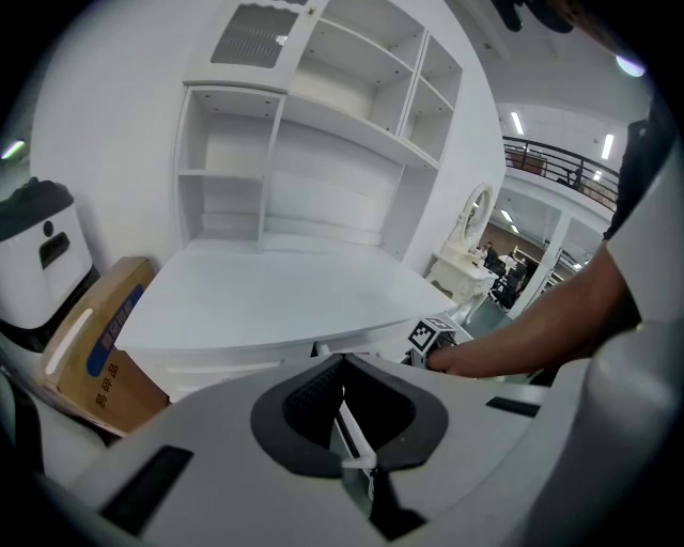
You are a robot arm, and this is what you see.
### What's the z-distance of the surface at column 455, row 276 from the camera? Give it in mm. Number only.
1220

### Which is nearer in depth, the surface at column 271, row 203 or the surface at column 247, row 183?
surface at column 247, row 183

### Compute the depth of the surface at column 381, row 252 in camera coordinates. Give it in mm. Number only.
907

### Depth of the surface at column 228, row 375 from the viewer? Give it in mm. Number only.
270

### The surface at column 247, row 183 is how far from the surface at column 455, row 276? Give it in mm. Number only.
1575

